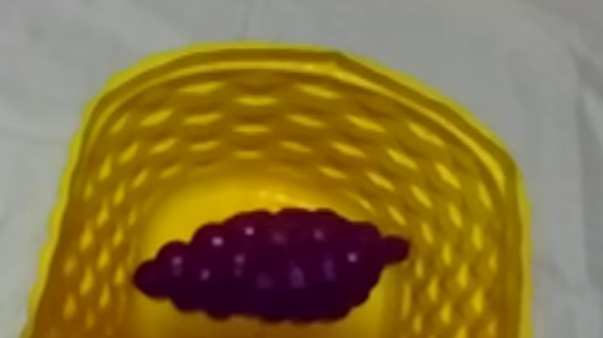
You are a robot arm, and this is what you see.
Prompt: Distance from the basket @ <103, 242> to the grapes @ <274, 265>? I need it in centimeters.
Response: ~7.2 cm

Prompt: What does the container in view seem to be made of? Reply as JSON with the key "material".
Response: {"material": "plastic"}

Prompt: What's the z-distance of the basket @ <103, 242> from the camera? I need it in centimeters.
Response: Looks like 25.7 cm.

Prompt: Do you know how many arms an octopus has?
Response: An octopus has eight arms.

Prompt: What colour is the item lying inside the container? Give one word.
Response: Purple

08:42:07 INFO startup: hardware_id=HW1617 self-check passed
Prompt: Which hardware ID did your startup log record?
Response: It was HW1617.

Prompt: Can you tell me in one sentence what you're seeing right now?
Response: I see a bunch of purple toy grapes lying in a yellow basket on a whitish surface.

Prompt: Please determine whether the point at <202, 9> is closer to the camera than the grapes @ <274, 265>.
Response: No.

